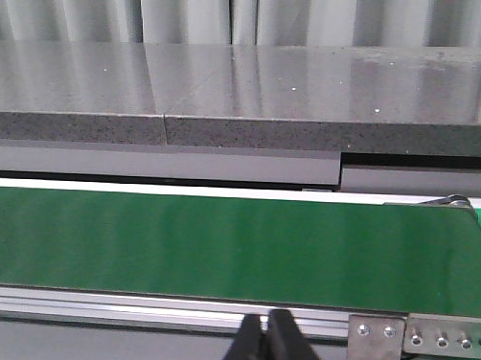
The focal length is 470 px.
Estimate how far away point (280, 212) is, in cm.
41.3
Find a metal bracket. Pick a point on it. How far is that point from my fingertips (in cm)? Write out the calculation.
Where the fingertips would meet: at (274, 348), depth ~ 11.7 cm
Metal bracket: at (375, 335), depth ~ 29.6 cm
Forward = object depth - fingertip depth = 29.6 - 11.7 = 17.9 cm
Right of the fingertips ~ 6.7 cm
Down from the fingertips ~ 4.1 cm
Straight-line distance = sqrt(forward**2 + right**2 + down**2) = sqrt(17.9**2 + 6.7**2 + 4.1**2) = 19.5 cm
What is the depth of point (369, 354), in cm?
30.3
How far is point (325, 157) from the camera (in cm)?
59.5
